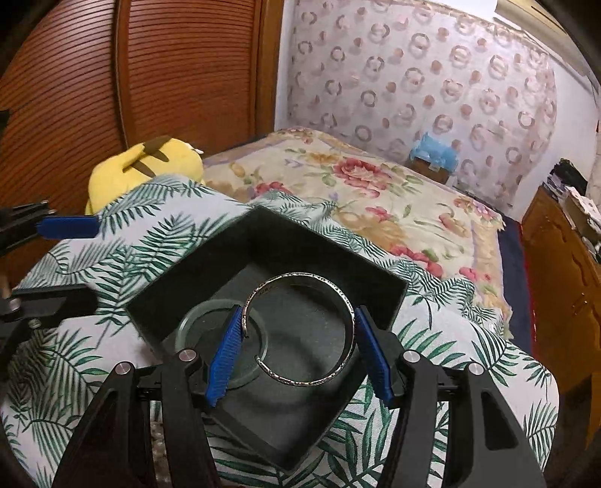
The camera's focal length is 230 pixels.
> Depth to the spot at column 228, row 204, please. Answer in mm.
268 mm
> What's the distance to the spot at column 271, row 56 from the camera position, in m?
1.40 m
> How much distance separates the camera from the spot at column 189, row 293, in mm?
154 mm
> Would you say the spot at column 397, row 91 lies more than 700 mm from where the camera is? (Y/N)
Y
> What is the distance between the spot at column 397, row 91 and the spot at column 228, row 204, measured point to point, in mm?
1816 mm
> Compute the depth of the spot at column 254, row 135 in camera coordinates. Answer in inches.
47 in
